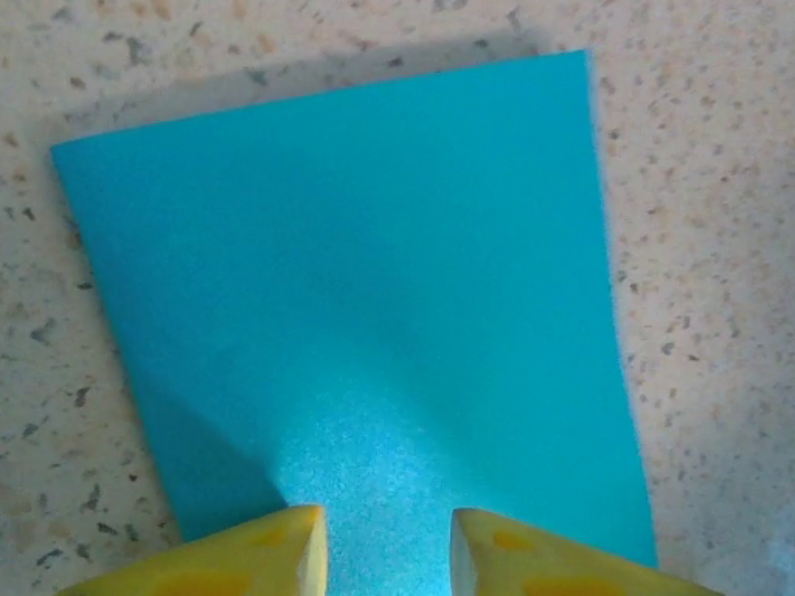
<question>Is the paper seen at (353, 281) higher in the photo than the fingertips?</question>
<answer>Yes.</answer>
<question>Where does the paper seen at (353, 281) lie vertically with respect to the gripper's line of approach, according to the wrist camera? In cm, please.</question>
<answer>The gripper's vertical error to the paper seen at (353, 281), expressed in its own frame, is 3.3 cm up.</answer>
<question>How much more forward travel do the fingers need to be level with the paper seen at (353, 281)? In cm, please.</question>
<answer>Counting only the direction the gripper points, the paper seen at (353, 281) is ahead of the jaw tips by 2.5 cm.</answer>
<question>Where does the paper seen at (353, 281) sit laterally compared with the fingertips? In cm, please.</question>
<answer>Lining my fingers up with the paper seen at (353, 281) takes a sideways move of 0.6 cm left.</answer>
